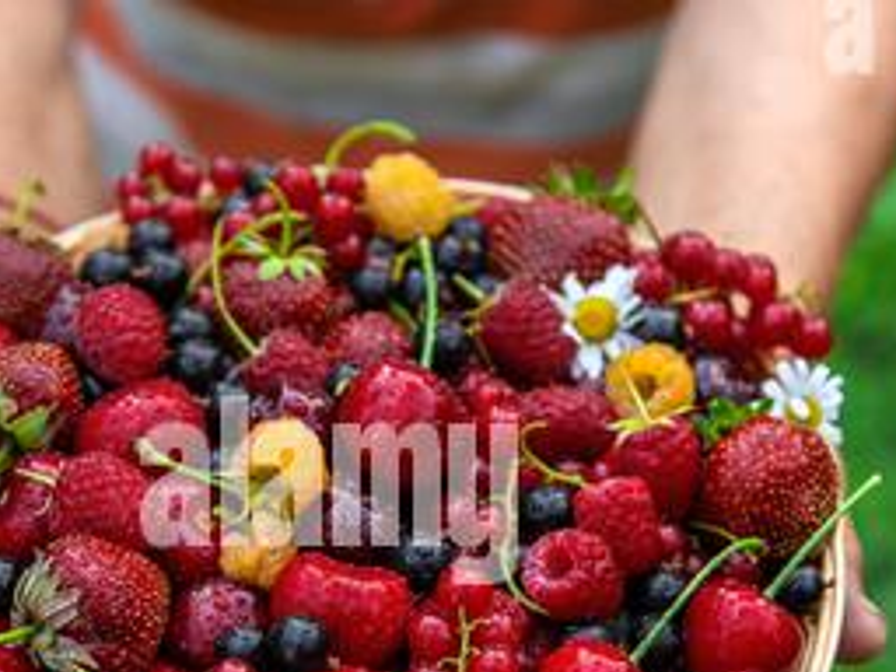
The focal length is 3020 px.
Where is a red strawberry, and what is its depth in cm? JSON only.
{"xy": [96, 610], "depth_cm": 70.3}
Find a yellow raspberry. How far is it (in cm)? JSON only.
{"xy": [652, 383], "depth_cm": 75.9}
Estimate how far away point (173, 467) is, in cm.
72.2
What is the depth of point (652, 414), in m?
0.75
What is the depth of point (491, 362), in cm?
77.9
